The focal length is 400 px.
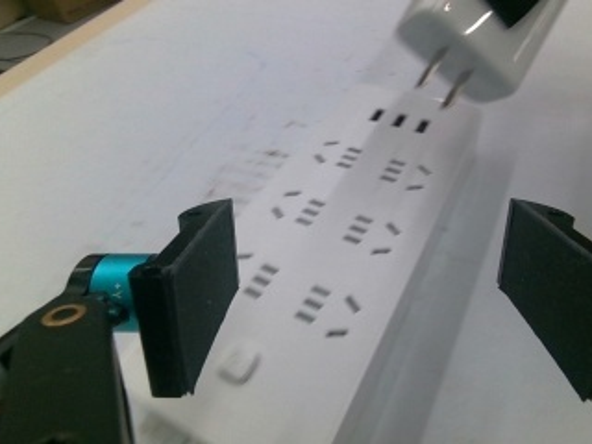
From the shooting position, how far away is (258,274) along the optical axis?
17.4 centimetres

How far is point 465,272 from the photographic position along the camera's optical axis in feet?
0.630

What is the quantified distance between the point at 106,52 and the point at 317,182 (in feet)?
1.005

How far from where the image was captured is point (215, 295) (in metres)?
0.095

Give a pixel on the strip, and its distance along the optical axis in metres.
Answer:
(350, 239), 0.179 metres

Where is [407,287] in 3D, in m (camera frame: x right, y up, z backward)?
(0.046, -0.027, -0.162)

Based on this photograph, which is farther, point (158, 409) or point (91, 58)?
point (91, 58)

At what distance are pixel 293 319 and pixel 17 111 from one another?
32.0cm

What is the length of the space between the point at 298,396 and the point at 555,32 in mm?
374

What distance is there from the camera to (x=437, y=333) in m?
0.175

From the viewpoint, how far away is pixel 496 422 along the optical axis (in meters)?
0.148

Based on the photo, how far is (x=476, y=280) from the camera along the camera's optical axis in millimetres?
189

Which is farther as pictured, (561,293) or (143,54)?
(143,54)

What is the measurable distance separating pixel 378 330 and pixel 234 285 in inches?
2.60

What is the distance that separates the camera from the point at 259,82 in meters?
0.331

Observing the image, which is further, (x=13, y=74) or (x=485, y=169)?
(x=13, y=74)

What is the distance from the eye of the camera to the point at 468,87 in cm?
14.7

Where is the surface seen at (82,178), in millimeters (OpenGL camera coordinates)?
(-141, 29, -280)
